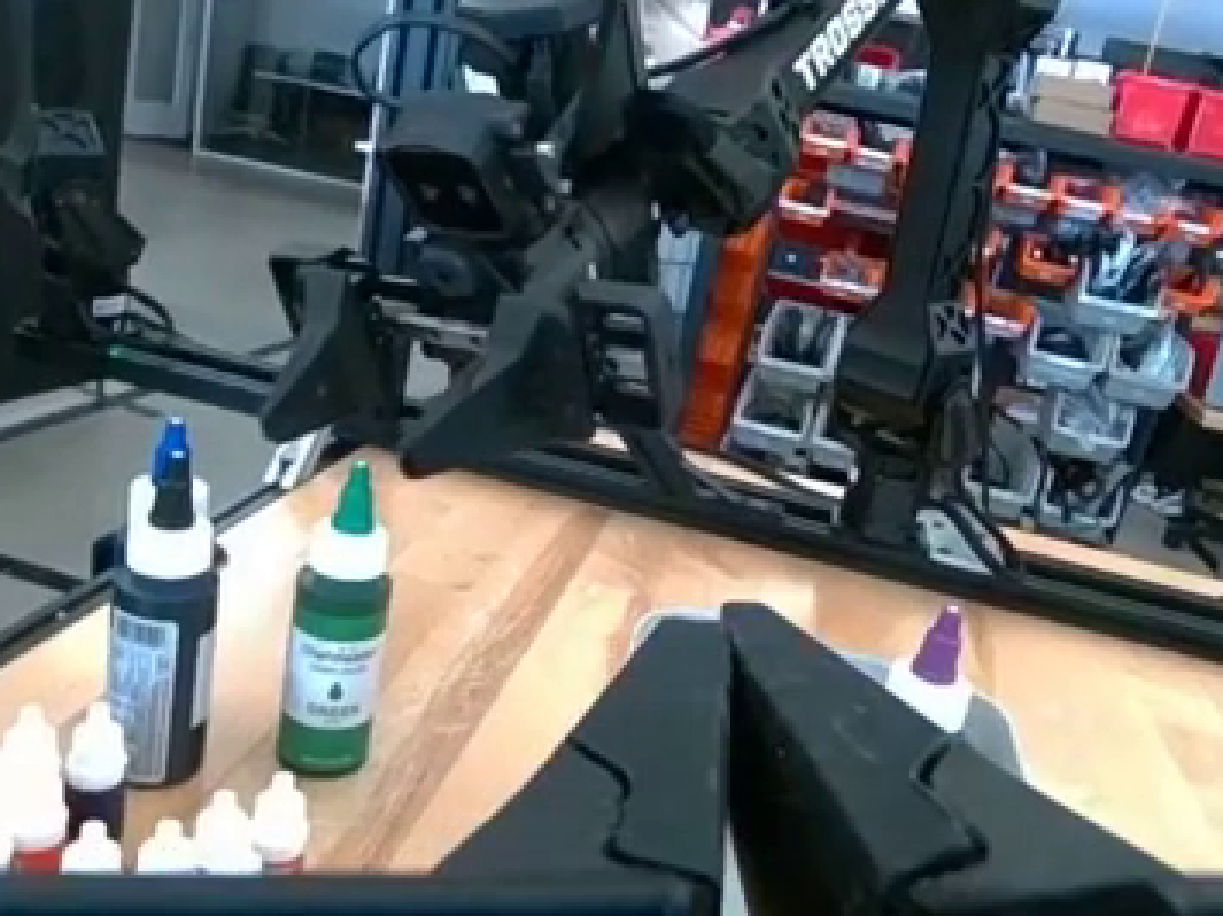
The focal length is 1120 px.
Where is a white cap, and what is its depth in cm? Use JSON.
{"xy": [167, 845], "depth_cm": 31.1}
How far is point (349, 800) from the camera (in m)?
0.41
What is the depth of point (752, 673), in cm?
8.8
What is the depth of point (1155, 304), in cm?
211.0
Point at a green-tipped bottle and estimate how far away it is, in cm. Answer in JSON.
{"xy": [342, 600], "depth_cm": 40.2}
